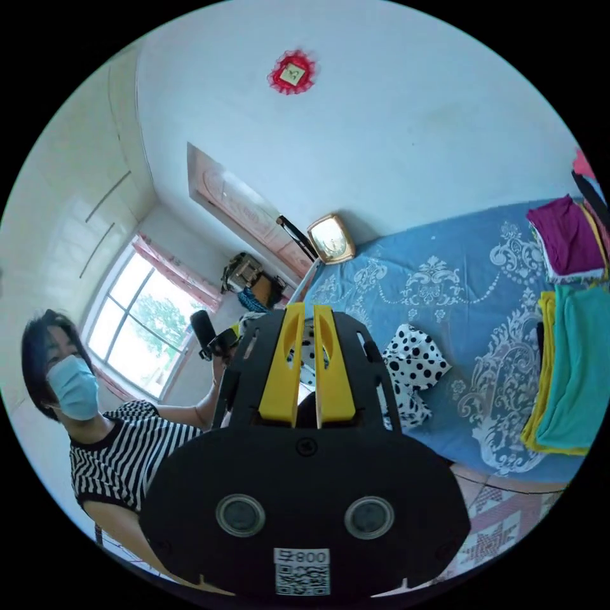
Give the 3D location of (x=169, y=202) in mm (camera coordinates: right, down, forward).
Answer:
(-2234, -1761, 2124)

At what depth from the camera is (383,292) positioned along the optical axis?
2.484ft

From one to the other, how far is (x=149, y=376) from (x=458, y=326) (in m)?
4.079

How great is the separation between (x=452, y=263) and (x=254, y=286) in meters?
2.371

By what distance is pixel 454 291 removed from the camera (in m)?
0.476

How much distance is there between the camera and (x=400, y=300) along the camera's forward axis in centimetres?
65.3

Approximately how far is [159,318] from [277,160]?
3140 mm

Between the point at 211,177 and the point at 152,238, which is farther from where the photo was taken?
the point at 152,238

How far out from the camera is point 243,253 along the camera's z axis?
2.370m

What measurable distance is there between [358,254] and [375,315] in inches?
22.29

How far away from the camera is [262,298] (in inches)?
100.75

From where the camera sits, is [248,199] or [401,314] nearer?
[401,314]

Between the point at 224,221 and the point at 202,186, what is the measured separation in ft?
1.725

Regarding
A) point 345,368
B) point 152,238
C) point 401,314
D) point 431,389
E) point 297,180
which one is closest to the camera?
point 345,368

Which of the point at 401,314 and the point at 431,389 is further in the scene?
the point at 401,314

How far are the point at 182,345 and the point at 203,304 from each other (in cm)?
90.9

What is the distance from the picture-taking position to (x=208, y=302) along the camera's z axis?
2.716 metres

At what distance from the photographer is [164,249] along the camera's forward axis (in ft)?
7.763

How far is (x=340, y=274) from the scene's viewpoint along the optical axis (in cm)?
115.6

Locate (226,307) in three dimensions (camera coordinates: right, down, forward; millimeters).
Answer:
(-1325, -32, 2873)

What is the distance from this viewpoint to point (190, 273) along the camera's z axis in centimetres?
256.1

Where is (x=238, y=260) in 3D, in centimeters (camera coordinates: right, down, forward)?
(-92.4, -68.6, 235.9)

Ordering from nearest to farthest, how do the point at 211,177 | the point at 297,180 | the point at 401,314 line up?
the point at 401,314, the point at 297,180, the point at 211,177
